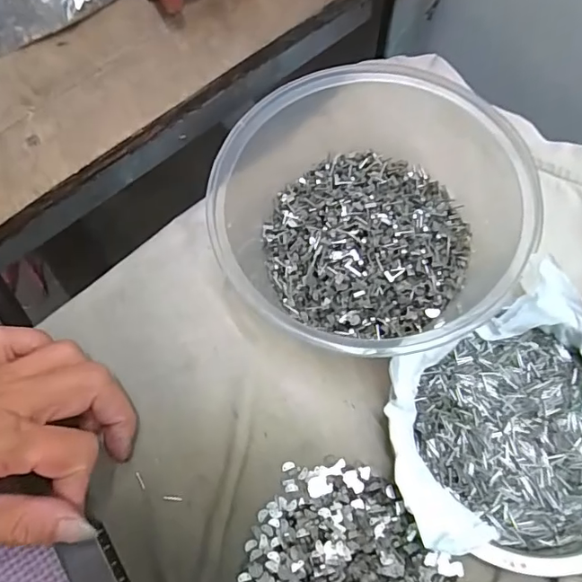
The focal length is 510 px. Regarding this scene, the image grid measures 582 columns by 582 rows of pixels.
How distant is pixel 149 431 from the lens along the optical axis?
0.263 metres

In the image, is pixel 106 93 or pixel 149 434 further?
pixel 106 93

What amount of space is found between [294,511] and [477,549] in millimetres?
83

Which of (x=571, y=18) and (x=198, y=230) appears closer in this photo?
(x=198, y=230)

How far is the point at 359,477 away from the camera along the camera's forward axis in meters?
0.248

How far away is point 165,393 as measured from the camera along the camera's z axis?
269 millimetres

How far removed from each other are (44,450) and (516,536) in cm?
21.3

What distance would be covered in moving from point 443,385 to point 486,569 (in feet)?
0.277

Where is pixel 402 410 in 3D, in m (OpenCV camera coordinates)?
(0.052, 0.056, 0.238)

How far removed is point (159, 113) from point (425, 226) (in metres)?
0.165

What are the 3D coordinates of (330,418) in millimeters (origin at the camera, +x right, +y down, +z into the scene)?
(20, 66, 261)

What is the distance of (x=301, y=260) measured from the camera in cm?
27.1

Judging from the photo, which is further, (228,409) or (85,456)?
(228,409)

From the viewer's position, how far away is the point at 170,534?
0.245 metres

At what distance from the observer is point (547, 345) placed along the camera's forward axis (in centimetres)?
26.3

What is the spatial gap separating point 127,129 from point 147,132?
12mm

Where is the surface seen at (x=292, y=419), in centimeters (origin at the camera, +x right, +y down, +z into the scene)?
(0.1, 6.6, 26.2)

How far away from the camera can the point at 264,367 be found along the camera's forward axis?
10.68 inches

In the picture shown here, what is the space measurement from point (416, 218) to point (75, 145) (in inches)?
7.71

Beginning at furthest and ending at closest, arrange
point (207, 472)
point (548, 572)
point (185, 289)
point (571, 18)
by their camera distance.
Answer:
1. point (571, 18)
2. point (185, 289)
3. point (207, 472)
4. point (548, 572)

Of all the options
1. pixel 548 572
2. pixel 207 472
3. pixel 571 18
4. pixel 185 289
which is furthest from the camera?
pixel 571 18

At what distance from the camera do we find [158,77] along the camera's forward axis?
0.998 feet

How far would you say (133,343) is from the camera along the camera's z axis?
0.278m
